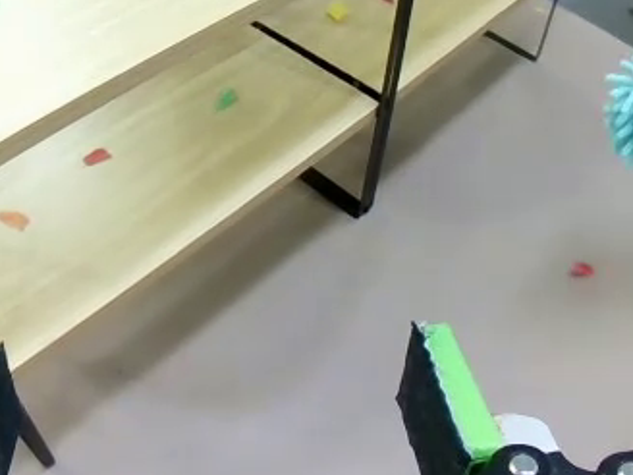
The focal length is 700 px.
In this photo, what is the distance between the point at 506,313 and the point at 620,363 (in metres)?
0.133

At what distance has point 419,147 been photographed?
822mm

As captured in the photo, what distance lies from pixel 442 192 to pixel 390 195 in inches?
2.43

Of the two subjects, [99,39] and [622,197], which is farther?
[622,197]

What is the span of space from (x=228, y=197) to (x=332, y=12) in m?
0.275

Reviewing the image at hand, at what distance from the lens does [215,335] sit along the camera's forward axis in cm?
64.5

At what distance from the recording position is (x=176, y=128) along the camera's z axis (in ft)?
1.905

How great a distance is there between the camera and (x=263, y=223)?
0.733m

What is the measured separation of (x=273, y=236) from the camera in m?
0.722

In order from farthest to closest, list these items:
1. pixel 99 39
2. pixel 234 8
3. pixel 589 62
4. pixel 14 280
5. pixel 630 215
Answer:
pixel 589 62 > pixel 630 215 > pixel 14 280 > pixel 234 8 > pixel 99 39

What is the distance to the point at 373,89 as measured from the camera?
24.88 inches

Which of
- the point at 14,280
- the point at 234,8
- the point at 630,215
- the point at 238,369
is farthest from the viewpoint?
the point at 630,215

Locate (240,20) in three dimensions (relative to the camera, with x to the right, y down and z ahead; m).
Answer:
(-0.043, -0.127, 0.396)

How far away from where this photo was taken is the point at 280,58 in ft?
2.138

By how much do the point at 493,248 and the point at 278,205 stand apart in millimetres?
236

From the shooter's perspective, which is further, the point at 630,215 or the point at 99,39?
the point at 630,215

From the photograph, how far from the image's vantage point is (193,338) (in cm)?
64.0

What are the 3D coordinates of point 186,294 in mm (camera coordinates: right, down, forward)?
(-125, 56, 670)

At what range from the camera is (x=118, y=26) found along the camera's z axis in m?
0.371

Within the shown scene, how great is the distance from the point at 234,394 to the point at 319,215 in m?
0.224

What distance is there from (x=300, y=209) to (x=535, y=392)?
309 millimetres

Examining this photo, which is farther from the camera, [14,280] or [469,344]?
[469,344]

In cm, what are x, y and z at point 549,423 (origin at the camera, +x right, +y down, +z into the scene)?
(22.0, 17.4, 61.9)
